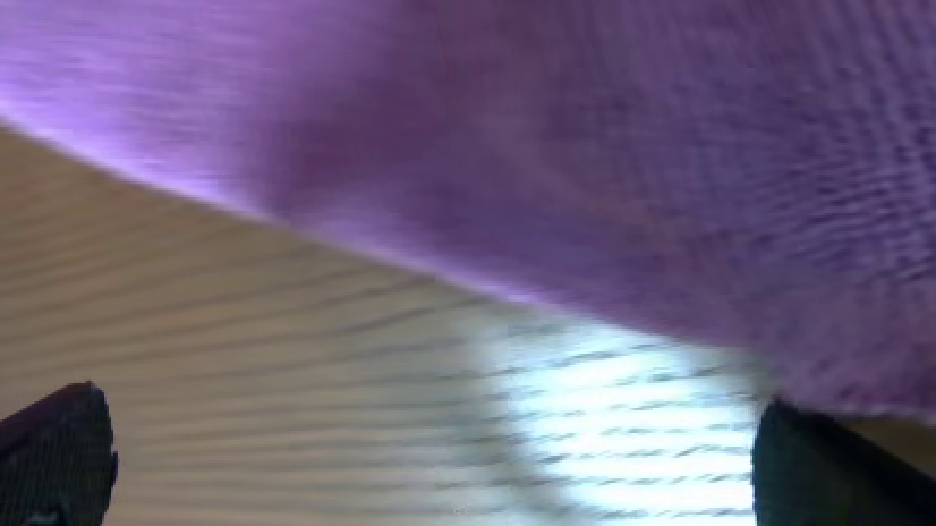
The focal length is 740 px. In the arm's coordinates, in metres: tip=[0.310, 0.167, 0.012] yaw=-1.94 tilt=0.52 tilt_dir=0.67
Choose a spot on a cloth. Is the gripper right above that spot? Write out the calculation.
Cloth: pixel (674, 51)
Going straight down, the gripper lands at: (498, 377)
Error right in the image ≈ 0.024 m
Error up in the image ≈ 0.051 m
Image right, in the arm's axes = (cos(yaw), sin(yaw)) = (cos(-1.94), sin(-1.94)) = (-0.361, -0.933)
Image up, in the arm's axes = (-sin(yaw), cos(yaw)) = (0.933, -0.361)
Move = error right × image right + error up × image up = 0.024 × (-0.361, -0.933) + 0.051 × (0.933, -0.361) = (0.039, -0.041) m
Goal = tip + move = (0.310, 0.167) + (0.039, -0.041) = (0.349, 0.126) m
Length of the move = √(0.039² + (-0.041)²) = 0.057 m
Lined up (within 0.02 m)? 0.057 ≥ 0.02, so no
